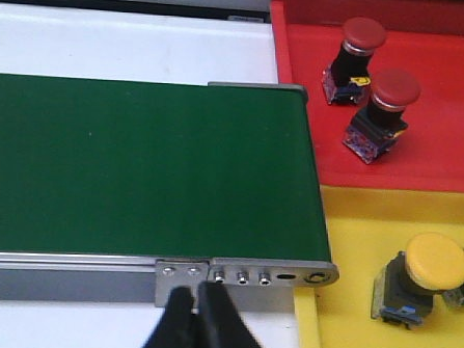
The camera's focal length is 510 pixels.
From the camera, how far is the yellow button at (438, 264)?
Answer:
12.2 inches
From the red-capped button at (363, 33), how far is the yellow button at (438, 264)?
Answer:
8.4 inches
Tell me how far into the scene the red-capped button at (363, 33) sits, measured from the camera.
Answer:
17.0 inches
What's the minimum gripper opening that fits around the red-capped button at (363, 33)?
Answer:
1.4 inches
